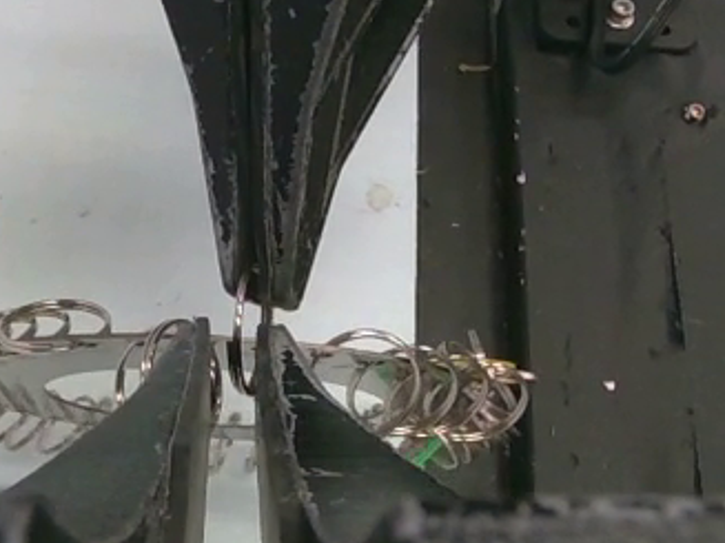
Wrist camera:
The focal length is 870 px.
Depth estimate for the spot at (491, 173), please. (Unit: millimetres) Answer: 389 mm
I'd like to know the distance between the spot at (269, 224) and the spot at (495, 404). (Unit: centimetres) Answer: 8.2 cm
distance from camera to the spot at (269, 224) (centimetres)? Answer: 14.5 cm
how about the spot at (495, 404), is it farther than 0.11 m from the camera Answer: Yep
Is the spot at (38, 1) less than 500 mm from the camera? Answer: Yep
